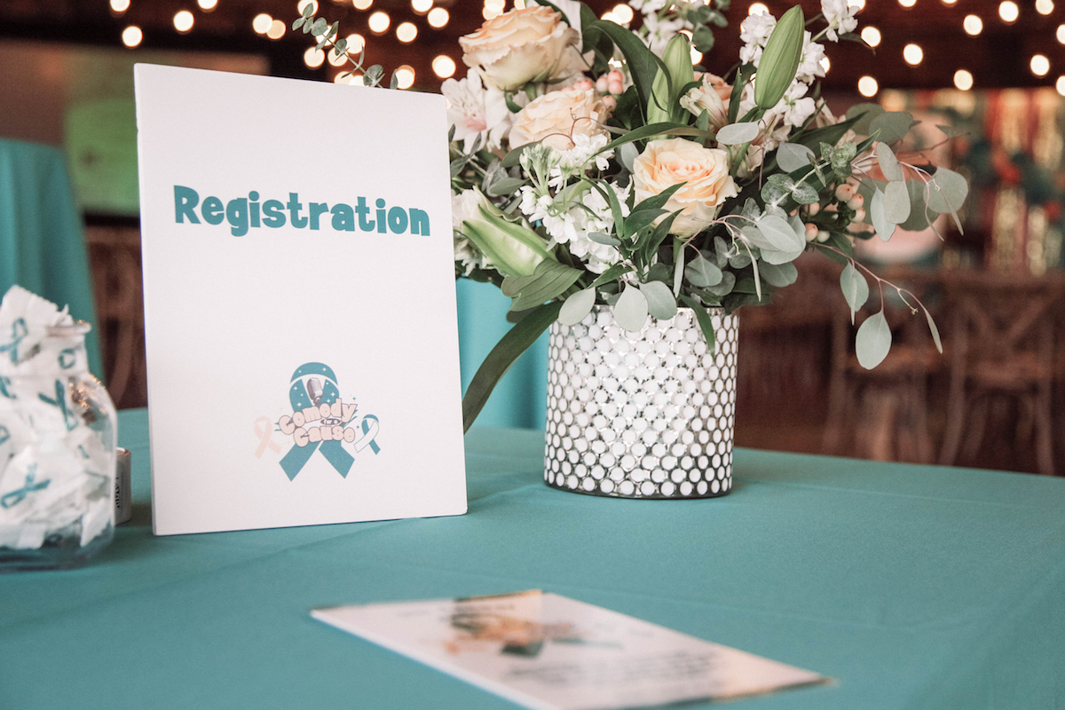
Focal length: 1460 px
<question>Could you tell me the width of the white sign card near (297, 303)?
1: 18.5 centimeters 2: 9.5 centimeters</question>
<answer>1</answer>
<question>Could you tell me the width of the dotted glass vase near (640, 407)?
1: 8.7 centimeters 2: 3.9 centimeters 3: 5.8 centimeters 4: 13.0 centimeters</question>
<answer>4</answer>
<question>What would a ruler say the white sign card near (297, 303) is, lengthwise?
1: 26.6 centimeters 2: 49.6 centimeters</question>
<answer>1</answer>
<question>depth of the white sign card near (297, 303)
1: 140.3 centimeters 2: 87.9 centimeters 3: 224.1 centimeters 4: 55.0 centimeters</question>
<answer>2</answer>
